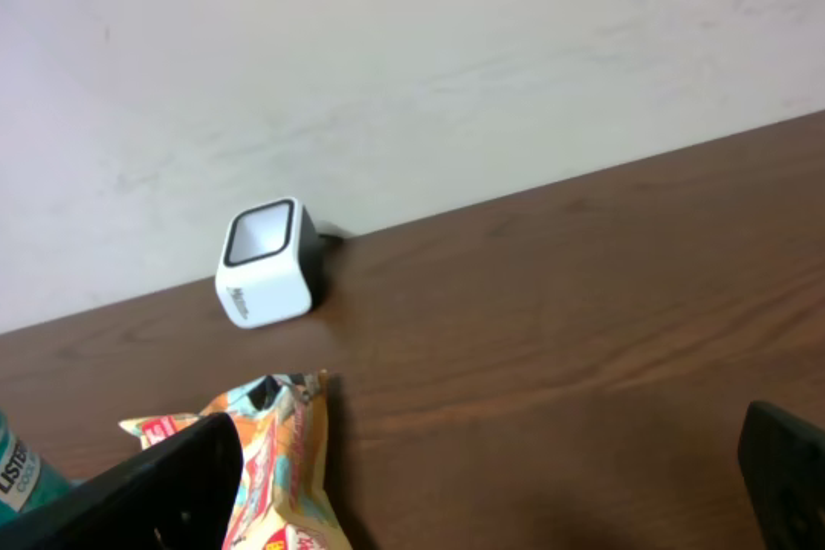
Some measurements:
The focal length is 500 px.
**Question:** If the gripper moves left in the camera's view, relative to the bottle at (31, 483) is it heading toward it or away from it? Format: JSON
**Answer:** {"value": "toward it"}

**Question:** Would cropping away the right half of this picture keep the bottle at (31, 483) in view? Format: JSON
**Answer:** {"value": "yes"}

**Question:** Which image half, right or left, should the arm drop a lid in so it is on the other side from the part of the yellow snack bag at (281, 520)? Format: JSON
**Answer:** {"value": "right"}

